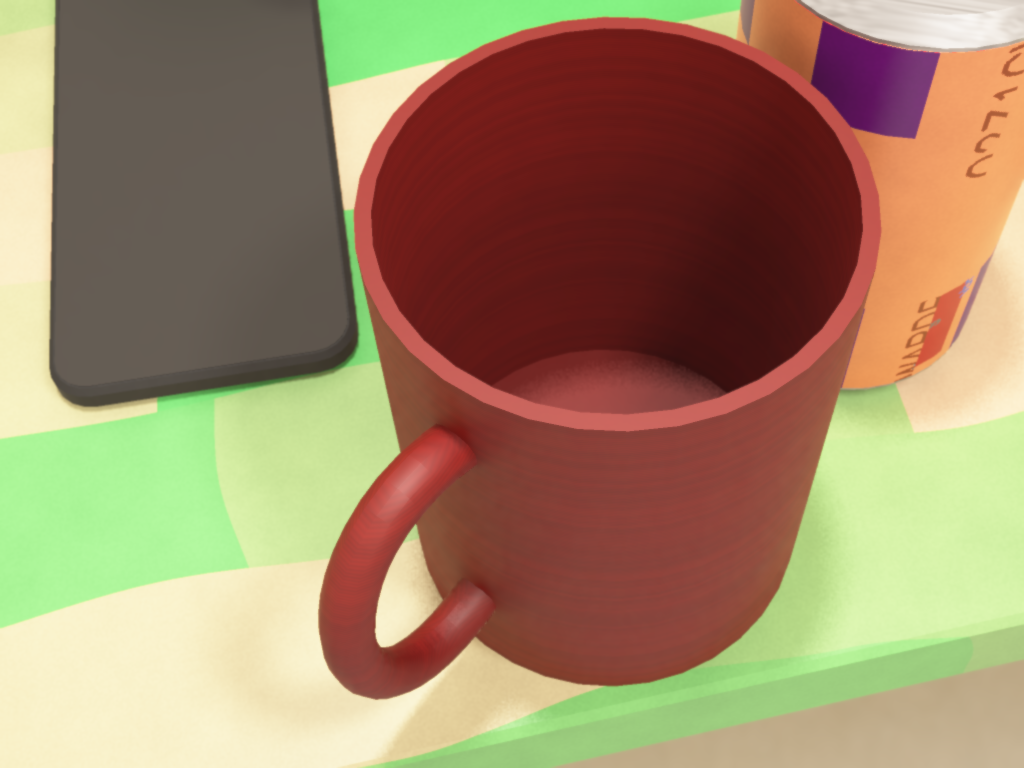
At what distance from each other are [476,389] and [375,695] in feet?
0.247

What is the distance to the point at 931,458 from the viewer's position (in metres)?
0.340

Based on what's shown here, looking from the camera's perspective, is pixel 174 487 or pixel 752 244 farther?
pixel 174 487

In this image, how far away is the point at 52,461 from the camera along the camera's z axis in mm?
349

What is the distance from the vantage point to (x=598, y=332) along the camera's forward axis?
34.9cm

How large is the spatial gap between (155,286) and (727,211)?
0.154 meters

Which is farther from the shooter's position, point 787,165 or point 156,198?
point 156,198

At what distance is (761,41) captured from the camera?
27.6 cm

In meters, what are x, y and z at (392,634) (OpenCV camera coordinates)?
(-0.027, 0.056, 0.322)

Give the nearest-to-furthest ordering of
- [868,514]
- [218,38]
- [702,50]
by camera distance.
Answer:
[702,50] < [868,514] < [218,38]

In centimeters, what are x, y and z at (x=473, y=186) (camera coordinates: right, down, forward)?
(-0.8, -4.0, 28.7)

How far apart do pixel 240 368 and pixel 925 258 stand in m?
0.164

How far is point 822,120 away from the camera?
250 millimetres

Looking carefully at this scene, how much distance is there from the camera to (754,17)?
0.905 ft

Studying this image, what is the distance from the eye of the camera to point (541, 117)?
0.921 ft

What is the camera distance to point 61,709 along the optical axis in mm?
316

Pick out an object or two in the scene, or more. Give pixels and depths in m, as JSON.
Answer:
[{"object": "mug", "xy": [608, 294], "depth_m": 0.335}]

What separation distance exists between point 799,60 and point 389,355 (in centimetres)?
9.7
